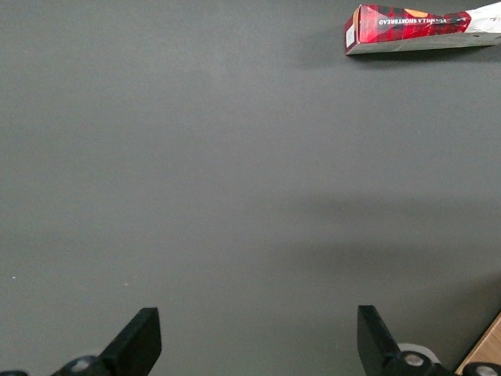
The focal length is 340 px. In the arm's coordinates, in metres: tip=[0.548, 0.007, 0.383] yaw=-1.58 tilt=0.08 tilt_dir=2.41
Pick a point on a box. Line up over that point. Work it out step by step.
Box: pixel (446, 27)
Spot straight below the gripper: (284, 181)
Offset right in the picture ≈ 0.184 m
Offset up in the picture ≈ 0.191 m
Picture right, in the arm's axes = (cos(yaw), sin(yaw)) = (cos(-1.58), sin(-1.58)) = (-0.009, -1.000)
Picture up, in the arm's axes = (-sin(yaw), cos(yaw)) = (1.000, -0.009)
Move = offset right × picture right + offset up × picture up = 0.184 × (-0.009, -1.000) + 0.191 × (1.000, -0.009) = (0.189, -0.186) m
Target = tip + move = (0.548, 0.007) + (0.189, -0.186) = (0.737, -0.179) m
Length of the move = √(0.189² + (-0.186)²) = 0.265 m
Already lined up (within 0.02 m)? 0.265 ≥ 0.02, so no
